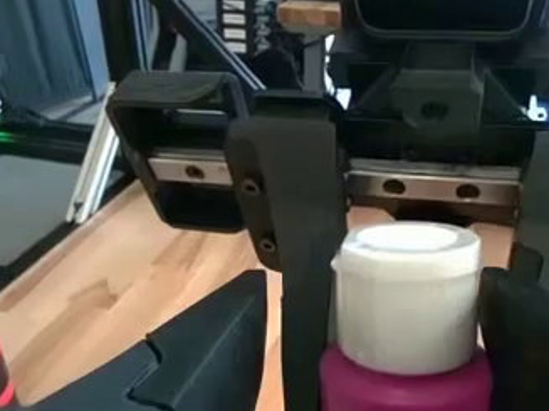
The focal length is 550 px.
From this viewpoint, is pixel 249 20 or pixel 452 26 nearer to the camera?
pixel 452 26

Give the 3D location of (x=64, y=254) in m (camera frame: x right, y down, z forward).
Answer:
(-0.187, 0.044, 0.513)

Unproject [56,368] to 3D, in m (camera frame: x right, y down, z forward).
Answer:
(-0.148, 0.112, 0.391)

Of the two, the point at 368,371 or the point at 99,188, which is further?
the point at 99,188

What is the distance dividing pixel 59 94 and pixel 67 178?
0.924m

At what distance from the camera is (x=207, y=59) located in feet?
1.816

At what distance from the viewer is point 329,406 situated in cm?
9.6

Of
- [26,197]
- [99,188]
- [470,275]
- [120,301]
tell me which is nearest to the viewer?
[470,275]

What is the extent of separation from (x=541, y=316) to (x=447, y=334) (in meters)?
0.016

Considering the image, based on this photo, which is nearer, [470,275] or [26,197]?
[470,275]

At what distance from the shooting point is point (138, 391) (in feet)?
0.206

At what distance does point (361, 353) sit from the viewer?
9.3 centimetres

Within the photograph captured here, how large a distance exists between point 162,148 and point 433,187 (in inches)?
3.21

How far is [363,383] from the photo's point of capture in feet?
0.298

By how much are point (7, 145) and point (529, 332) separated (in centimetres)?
73.5

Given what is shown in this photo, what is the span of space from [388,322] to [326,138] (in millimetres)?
53

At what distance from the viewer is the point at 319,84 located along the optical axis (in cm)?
164.3

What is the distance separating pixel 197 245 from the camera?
517mm

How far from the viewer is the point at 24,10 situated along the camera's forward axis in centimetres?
285.6

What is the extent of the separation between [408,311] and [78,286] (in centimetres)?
42.8

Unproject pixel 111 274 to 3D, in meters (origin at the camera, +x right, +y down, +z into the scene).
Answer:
(-0.137, 0.059, 0.483)

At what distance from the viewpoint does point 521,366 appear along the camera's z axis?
3.29 inches

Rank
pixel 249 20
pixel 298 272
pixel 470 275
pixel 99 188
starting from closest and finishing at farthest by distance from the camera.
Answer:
pixel 470 275 < pixel 298 272 < pixel 99 188 < pixel 249 20
